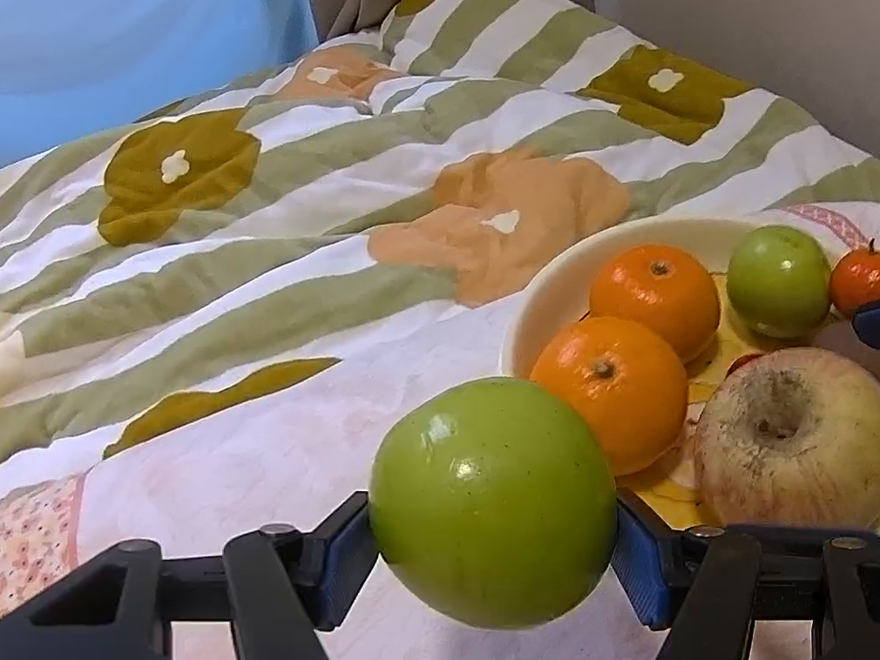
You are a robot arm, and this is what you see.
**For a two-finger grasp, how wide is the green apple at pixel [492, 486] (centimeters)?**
It measures about 5.2 centimeters.

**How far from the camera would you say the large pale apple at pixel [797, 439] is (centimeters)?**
Looks like 18.7 centimeters.

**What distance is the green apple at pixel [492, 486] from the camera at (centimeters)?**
12.7 centimeters.

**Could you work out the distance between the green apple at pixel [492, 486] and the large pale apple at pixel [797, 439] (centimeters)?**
Around 11.3 centimeters, point to point.

